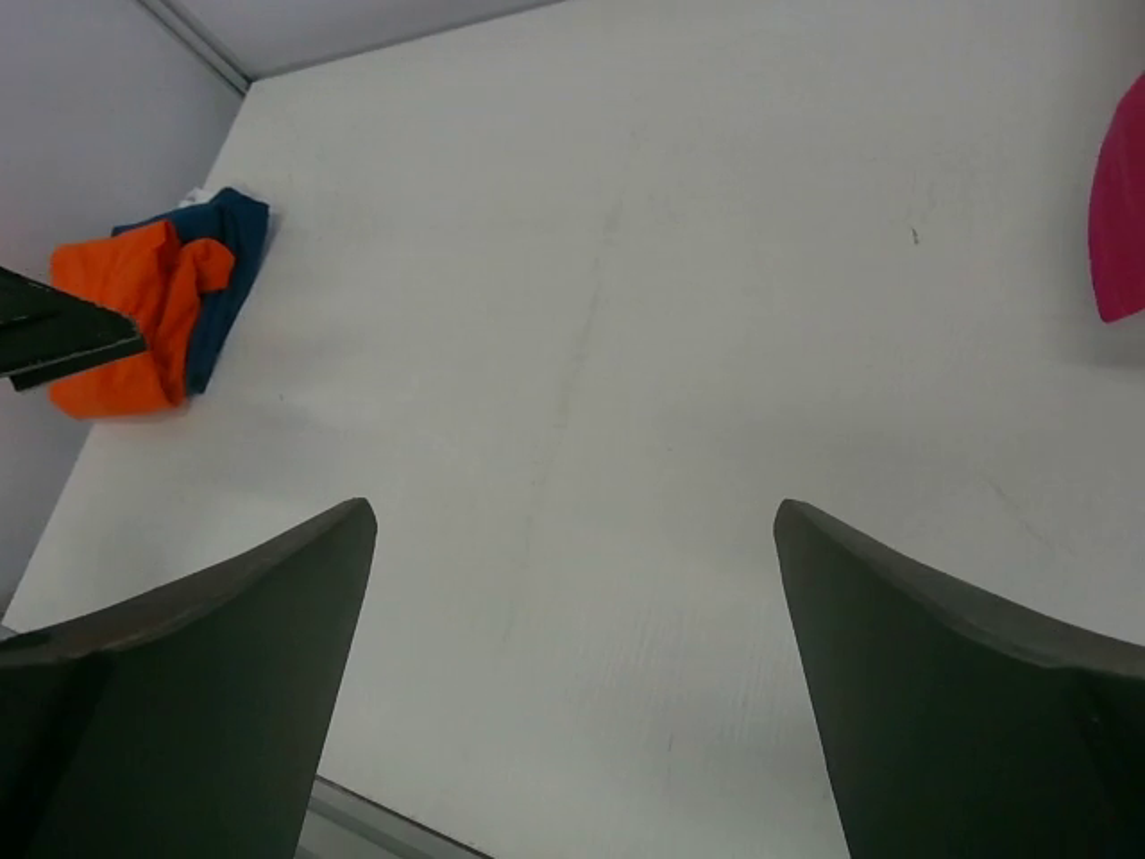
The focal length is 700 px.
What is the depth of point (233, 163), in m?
0.857
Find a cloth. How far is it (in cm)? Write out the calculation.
Location: (140, 272)
Opposite edges: (142, 228), (142, 412)
Apparent span = 412 - 228 = 184 px
Real span ≈ 18.7 cm
Distance from the camera = focal length * real span / apparent span = 700 * 18.7 / 184 = 71.1 cm
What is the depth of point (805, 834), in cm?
34.2
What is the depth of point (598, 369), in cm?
49.4
